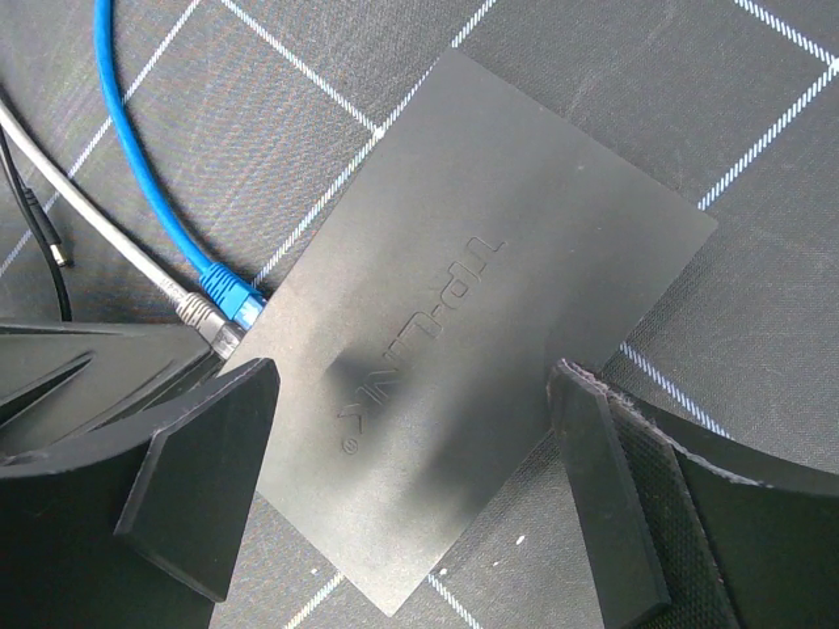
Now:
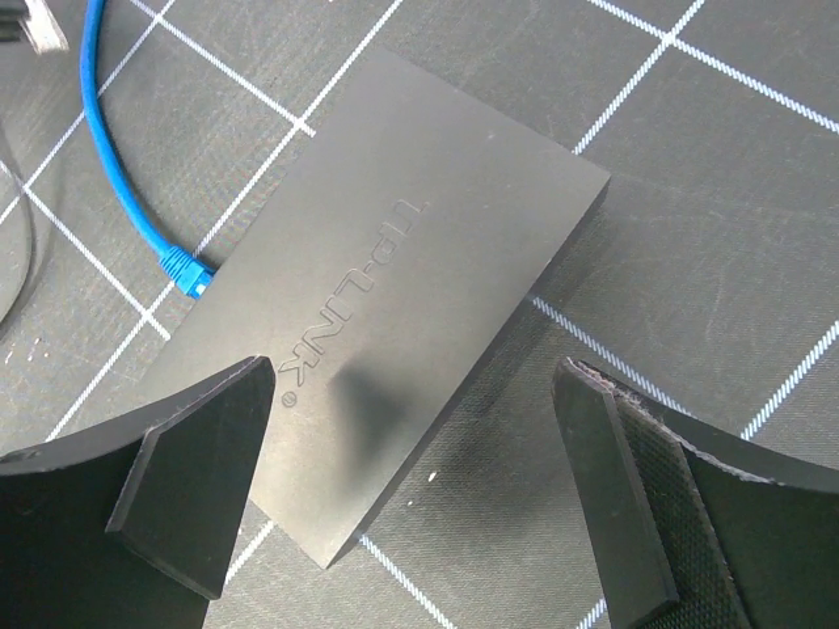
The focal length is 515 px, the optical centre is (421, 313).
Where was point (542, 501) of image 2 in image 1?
hidden
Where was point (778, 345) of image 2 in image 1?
out of view
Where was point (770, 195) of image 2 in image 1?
out of view
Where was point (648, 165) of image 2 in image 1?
[792, 223]
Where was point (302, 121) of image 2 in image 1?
[382, 130]
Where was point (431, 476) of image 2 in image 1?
[519, 539]
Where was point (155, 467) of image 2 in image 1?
on the gripper
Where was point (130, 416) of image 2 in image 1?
on the gripper
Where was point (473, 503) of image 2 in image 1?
[563, 571]
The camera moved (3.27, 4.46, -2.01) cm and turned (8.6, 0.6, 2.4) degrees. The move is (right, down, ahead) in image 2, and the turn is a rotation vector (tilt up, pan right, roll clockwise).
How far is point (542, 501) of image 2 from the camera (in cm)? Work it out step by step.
Same point in image 1: hidden, so can't triangulate
Estimated depth: about 17.6 cm
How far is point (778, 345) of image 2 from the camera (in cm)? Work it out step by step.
Same point in image 1: out of view, so can't triangulate
Estimated depth: about 16.6 cm
